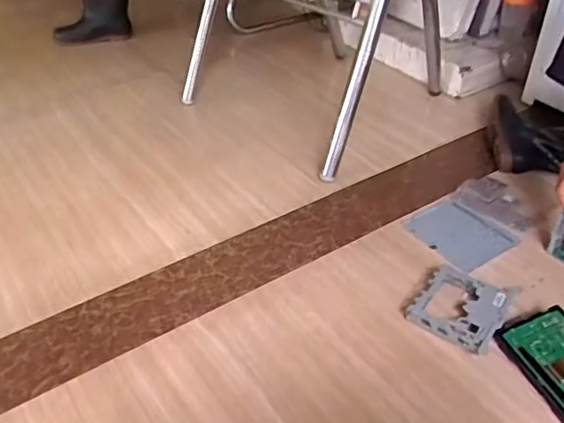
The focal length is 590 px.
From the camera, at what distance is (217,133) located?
1530 mm

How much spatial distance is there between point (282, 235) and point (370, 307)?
0.789 feet

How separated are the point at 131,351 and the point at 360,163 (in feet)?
2.22

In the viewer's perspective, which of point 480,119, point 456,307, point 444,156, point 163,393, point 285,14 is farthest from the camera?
point 285,14

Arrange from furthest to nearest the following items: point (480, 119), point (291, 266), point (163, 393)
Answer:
point (480, 119), point (291, 266), point (163, 393)

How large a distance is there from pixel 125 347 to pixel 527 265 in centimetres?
72.7

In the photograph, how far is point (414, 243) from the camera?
3.806 feet

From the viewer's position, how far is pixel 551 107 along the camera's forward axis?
1.44m

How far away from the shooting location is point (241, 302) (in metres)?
1.05

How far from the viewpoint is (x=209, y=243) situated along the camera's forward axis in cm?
117.5

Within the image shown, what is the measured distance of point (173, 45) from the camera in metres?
1.94

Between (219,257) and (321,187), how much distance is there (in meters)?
0.30

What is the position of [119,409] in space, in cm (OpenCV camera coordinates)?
(-24.3, 29.6, 88.0)

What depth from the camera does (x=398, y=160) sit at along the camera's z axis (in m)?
1.40

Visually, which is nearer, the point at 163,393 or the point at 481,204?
the point at 163,393

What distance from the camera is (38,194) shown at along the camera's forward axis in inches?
51.26

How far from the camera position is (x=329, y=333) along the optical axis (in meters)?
1.00

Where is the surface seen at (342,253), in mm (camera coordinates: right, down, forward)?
(118, 82, 1160)

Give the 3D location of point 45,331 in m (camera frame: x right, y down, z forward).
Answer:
(-0.402, 0.205, 0.996)

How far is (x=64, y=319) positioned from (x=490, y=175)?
912mm

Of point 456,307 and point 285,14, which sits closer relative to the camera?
point 456,307

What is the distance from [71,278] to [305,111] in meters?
0.78
